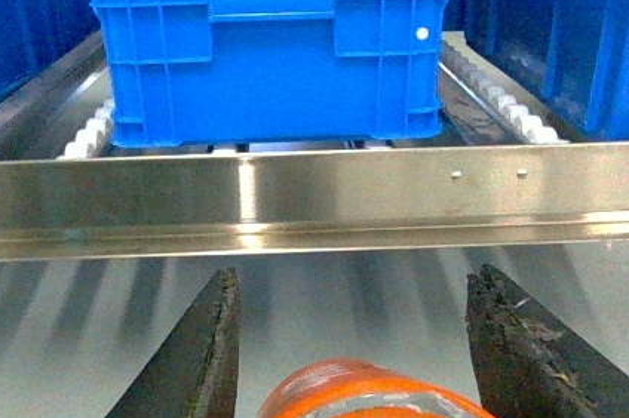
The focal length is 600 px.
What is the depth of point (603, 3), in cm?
51.0
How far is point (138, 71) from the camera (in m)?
0.525
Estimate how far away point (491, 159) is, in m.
0.505
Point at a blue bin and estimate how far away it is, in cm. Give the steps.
Location: (298, 36)
Endpoints: (108, 43), (440, 33)
Size in the image = sqrt((440 - 108)^2 + (43 - 33)^2) = 332 px
Actual size ≈ 28.9 cm
Depth = focal length * actual size / size in the image = 600 * 28.9 / 332 = 52.2 cm
